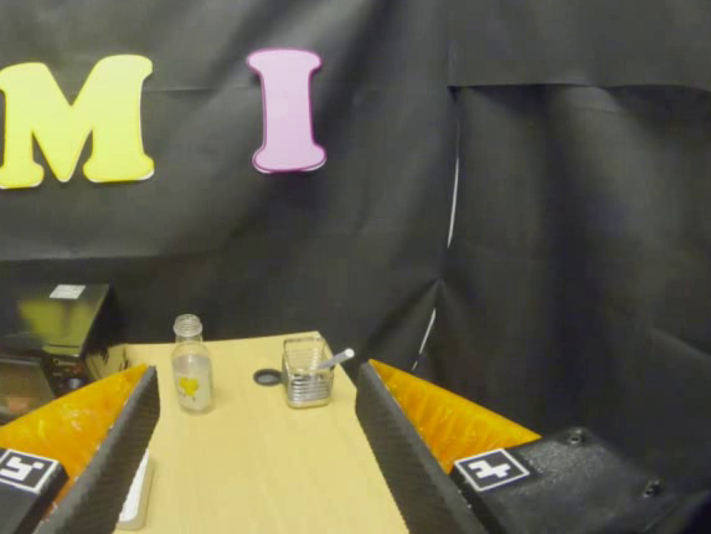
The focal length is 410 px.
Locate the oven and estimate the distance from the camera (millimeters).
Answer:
(11, 344), 358 millimeters

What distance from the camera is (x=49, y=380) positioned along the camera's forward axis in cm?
38.8

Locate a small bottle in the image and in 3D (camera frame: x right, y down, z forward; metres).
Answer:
(190, 379), at (-0.231, 0.195, 0.532)

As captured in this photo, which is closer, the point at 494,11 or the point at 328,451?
the point at 328,451

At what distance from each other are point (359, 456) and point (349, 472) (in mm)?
36

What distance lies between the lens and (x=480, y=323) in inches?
37.69

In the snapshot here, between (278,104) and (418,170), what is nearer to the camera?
(278,104)

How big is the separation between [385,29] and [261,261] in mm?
707

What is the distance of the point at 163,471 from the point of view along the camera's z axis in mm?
435

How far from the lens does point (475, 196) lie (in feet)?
3.074

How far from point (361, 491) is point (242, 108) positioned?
799 millimetres

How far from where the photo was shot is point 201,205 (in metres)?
0.763

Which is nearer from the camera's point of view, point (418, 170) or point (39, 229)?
point (39, 229)

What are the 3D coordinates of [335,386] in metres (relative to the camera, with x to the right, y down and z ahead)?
(-0.025, 0.241, 0.684)

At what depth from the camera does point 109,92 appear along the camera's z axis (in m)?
0.609

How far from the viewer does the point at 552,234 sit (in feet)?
2.483

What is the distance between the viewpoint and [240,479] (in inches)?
17.78

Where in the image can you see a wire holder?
[305,373]

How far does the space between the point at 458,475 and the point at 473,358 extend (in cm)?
95.9

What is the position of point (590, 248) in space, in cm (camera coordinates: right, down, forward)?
(46.1, -2.1, 68.0)

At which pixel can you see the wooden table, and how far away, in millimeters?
[262,507], 412 millimeters
